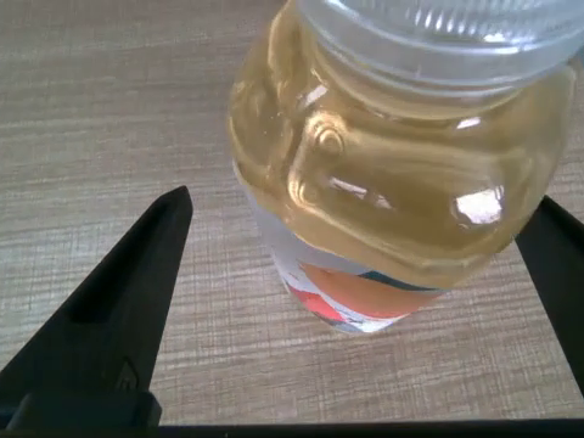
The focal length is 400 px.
> how far away is the spot at pixel (372, 393) from the camera in this shot
0.171 m
> Compare the spot at pixel (116, 314) with the spot at pixel (312, 342): which one is closer to the camera?
The spot at pixel (116, 314)
> I want the one farther from the camera, the spot at pixel (478, 361) or the spot at pixel (32, 162).
The spot at pixel (32, 162)
> Depth of the spot at pixel (15, 142) from the viewer?
0.228 m
> Need depth of the spot at pixel (205, 175) from the camera.
0.212 m
> Please determine how far apart the spot at pixel (15, 142) and the spot at pixel (478, 361) are.
0.269 m
> If I drew a straight line from the spot at pixel (312, 342) to the spot at pixel (205, 175), how long would it be?
0.102 m
> How far apart, point to point, are the spot at pixel (32, 162) and the spot at pixel (372, 393)?
0.215 m
